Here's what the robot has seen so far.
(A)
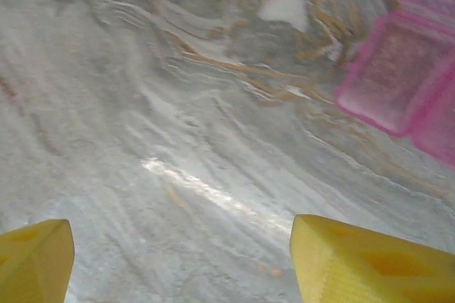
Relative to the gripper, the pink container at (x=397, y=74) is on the right.
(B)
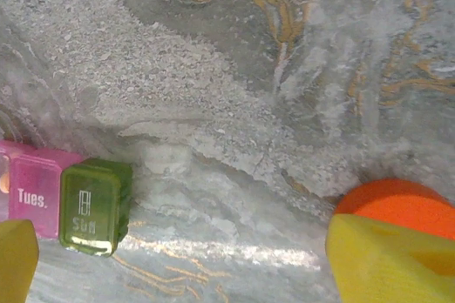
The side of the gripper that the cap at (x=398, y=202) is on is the right.
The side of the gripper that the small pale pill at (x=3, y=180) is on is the left.
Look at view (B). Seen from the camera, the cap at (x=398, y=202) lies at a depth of 12.6 centimeters.
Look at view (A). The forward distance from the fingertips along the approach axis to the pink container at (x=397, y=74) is 5.7 centimeters.
